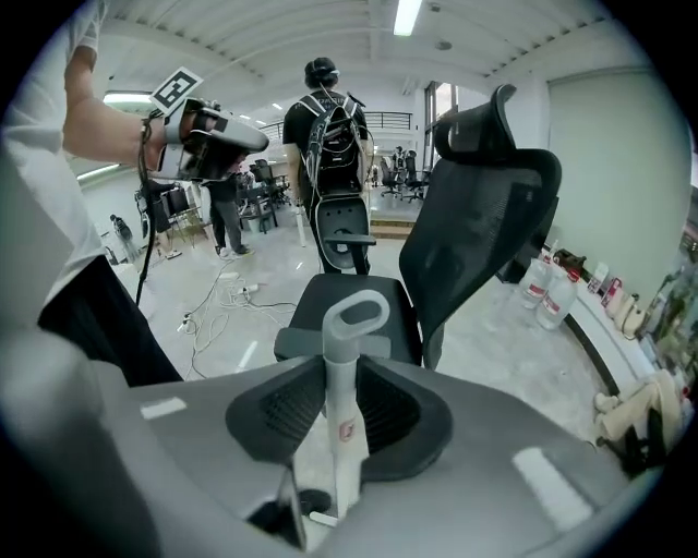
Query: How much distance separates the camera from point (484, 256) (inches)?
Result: 10.3 inches
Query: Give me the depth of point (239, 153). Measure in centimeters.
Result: 17.5 centimeters
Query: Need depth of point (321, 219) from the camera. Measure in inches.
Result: 38.8 inches
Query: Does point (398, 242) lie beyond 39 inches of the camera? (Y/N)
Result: Y
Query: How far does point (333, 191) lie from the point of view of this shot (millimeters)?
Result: 899 millimeters
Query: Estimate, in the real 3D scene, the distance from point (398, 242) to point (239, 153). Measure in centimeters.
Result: 243.7 centimeters
